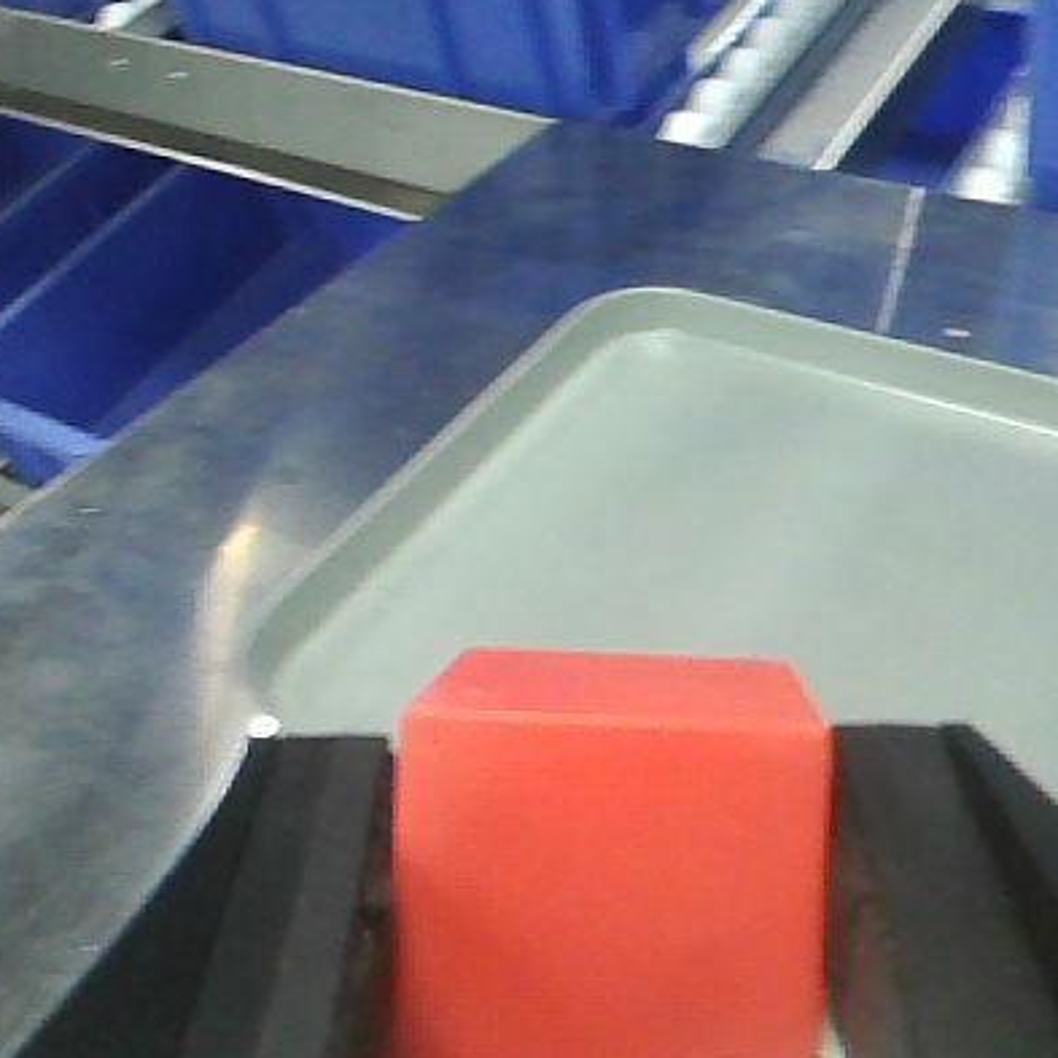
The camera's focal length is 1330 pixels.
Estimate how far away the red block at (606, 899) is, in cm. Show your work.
True span: about 3.3 cm
Endpoints: (390, 891), (828, 909)
Span in the image = sqrt((828 - 390)^2 + (909 - 891)^2) = 438 px
Distance = focal length * true span / span in the image = 1330 * 3.3 / 438 = 10.0 cm
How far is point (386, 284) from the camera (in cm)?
56.3
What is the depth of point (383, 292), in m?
0.556
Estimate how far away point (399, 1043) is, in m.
0.100
